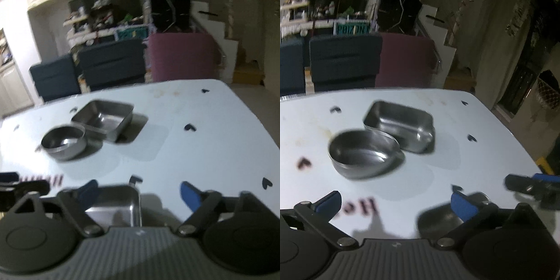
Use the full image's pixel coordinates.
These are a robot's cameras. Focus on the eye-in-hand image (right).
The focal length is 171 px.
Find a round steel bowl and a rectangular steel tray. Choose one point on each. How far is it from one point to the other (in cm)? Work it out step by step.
Round steel bowl: at (364, 154), depth ≈ 31.1 cm
Rectangular steel tray: at (400, 125), depth ≈ 39.1 cm
Difference in the image plane ≈ 9.7 cm
Depth difference = 39.1 − 31.1 = 8.0 cm
Straight-line distance = √(difference in the image plane² + depth difference²) = √(9.7² + 8.0²) = 12.6 cm
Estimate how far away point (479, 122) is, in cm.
48.4
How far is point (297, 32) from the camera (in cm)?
122.6
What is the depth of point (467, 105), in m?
0.542
